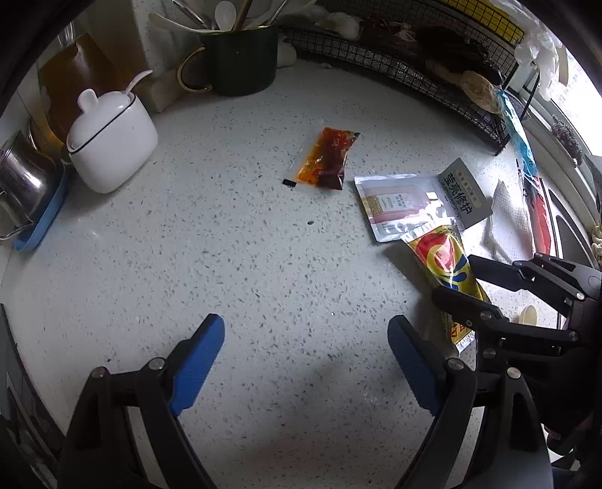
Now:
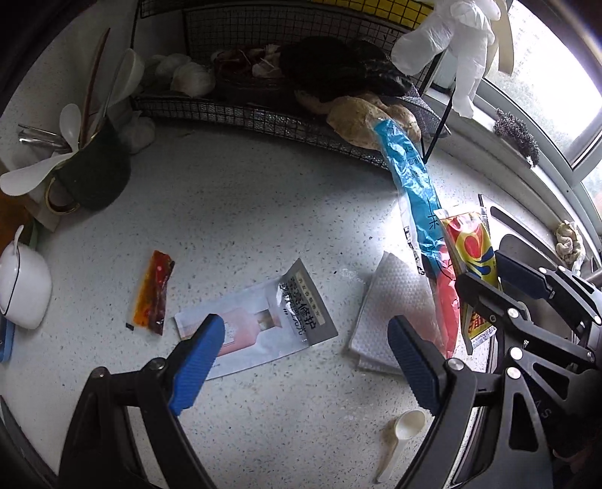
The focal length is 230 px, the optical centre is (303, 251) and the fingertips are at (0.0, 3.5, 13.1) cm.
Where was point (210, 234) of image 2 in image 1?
[375, 132]
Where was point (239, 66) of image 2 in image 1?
[385, 29]
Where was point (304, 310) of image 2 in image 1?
[461, 198]
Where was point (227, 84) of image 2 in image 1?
[376, 38]
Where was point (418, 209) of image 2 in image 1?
[524, 149]
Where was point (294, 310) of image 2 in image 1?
[451, 200]
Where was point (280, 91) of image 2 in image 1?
[417, 57]
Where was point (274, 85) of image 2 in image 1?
[414, 51]
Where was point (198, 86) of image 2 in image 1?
[352, 32]
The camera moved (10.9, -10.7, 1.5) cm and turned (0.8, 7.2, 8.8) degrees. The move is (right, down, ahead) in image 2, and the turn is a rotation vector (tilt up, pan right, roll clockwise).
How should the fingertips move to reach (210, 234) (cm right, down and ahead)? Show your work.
Match in image 1: (375, 132)
Lens distortion: too large to triangulate
Depth ≈ 19.0 cm
Right of the camera ≈ -8.3 cm
Down from the camera ≈ -1.5 cm
Offset = (right, down, depth) - fingertips = (-8.3, -1.5, 19.0) - (0.0, 3.5, 13.1) = (-8.3, -5.0, 5.9) cm
Between the fingers? no
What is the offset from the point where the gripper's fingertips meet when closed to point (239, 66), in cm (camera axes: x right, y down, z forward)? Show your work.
Match in image 1: (385, 29)
Lens distortion: too large to triangulate
Depth ≈ 18.2 cm
Right of the camera ≈ -7.1 cm
Down from the camera ≈ -20.2 cm
Offset = (right, down, depth) - fingertips = (-7.1, -20.2, 18.2) - (0.0, 3.5, 13.1) = (-7.1, -23.7, 5.1) cm
Between the fingers? no
